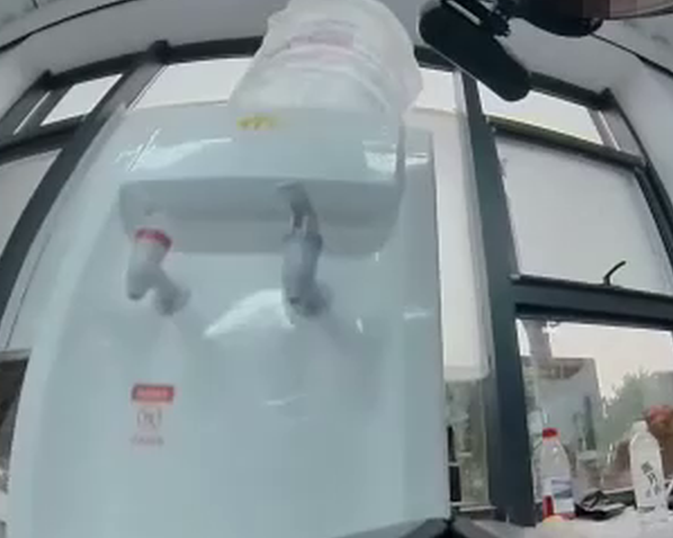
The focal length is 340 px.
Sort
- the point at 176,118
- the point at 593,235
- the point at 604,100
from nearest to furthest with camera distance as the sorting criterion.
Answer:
the point at 176,118, the point at 593,235, the point at 604,100

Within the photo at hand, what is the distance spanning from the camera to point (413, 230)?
0.837ft

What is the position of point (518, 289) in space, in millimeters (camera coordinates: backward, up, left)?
(-896, -42, -523)

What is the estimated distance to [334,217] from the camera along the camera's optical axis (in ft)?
0.937

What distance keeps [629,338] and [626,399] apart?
232mm

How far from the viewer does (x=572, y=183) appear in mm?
1195

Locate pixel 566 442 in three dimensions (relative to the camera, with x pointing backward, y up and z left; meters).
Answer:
(-0.715, -0.474, -0.631)

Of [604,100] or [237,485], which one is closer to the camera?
[237,485]

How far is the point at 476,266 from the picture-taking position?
97.0 centimetres

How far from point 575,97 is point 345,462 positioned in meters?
2.287

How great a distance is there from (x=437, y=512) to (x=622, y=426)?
1.044 metres

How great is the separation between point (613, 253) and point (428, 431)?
1276 millimetres

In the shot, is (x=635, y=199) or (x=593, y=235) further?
(x=635, y=199)

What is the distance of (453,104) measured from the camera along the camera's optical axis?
1.516 m

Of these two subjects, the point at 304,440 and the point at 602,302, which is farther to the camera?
the point at 602,302

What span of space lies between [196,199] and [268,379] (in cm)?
16.2

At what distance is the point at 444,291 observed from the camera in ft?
3.162

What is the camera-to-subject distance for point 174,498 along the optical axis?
0.186 meters

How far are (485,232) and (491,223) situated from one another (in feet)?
0.166

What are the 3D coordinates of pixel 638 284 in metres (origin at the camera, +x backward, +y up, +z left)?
(-0.927, 0.002, -1.070)

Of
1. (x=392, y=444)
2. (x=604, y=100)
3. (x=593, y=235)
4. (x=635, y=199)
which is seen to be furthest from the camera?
(x=604, y=100)

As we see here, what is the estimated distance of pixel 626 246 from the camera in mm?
1021

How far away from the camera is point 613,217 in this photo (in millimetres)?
1101
